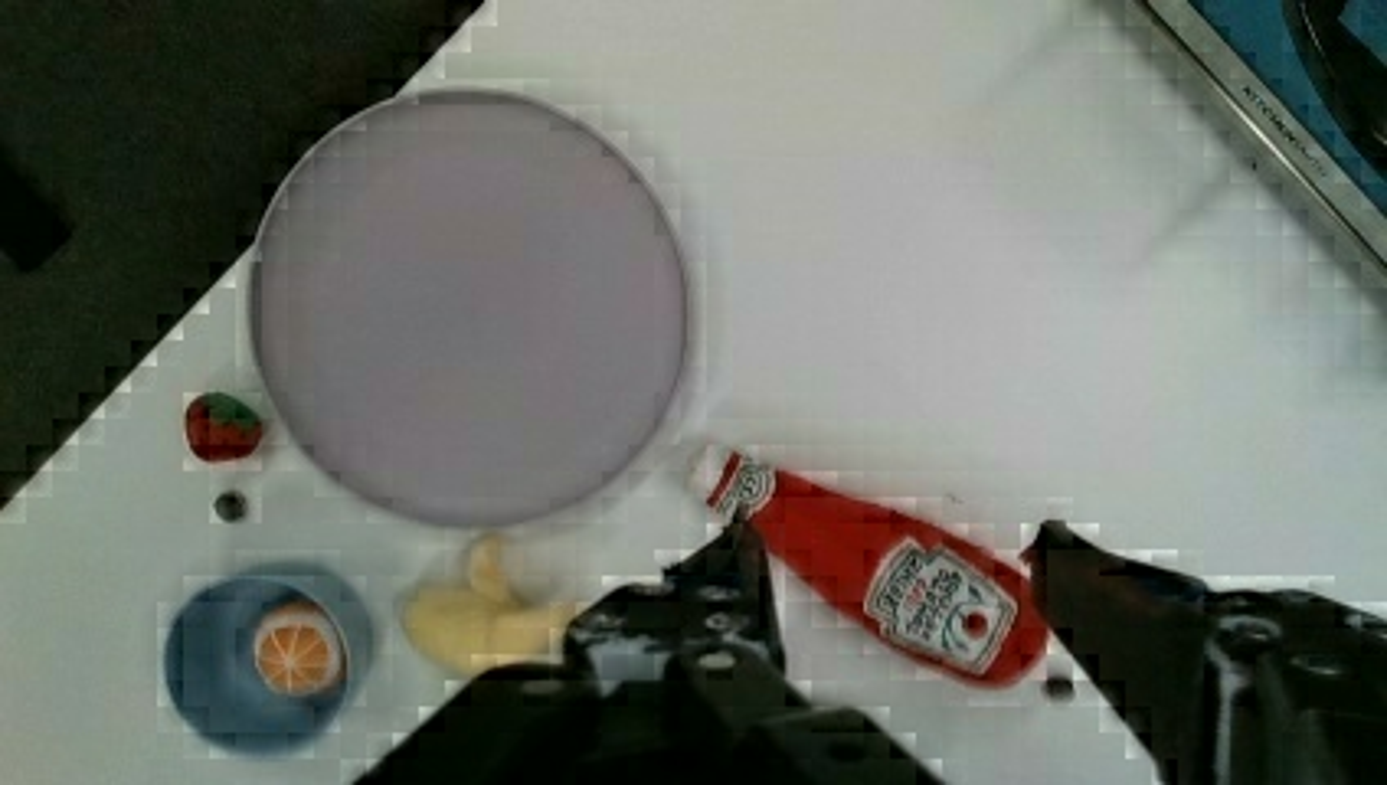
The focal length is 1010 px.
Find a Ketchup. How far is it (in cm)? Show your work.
Position in the image: (927, 590)
Edges: (696, 478), (1041, 650)
Size in pixels = √((1041 - 696)² + (650 - 478)²) = 385 px
Physical size ≈ 21.1 cm
Distance = focal length · physical size / size in pixels = 1010 · 21.1 / 385 = 55.4 cm
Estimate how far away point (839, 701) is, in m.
0.586
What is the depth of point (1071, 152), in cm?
60.5
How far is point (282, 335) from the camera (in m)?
0.578
